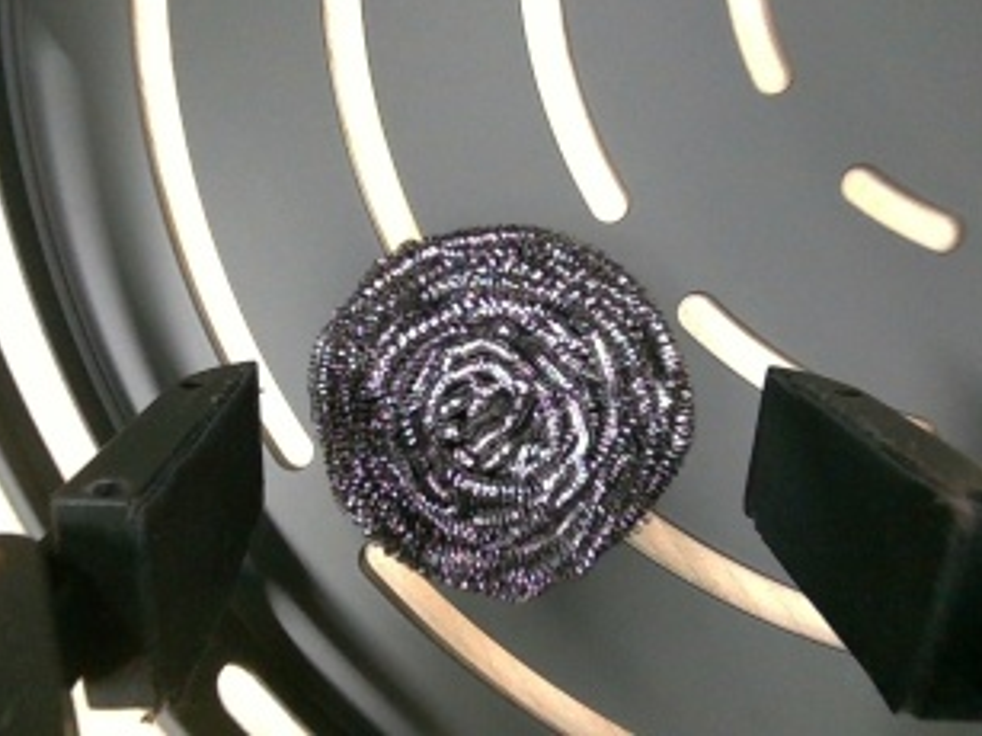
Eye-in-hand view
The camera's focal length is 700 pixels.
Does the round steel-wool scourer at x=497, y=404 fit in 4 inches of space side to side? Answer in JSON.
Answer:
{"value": true}
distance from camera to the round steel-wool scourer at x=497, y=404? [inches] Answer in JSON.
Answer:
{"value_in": 4.3}
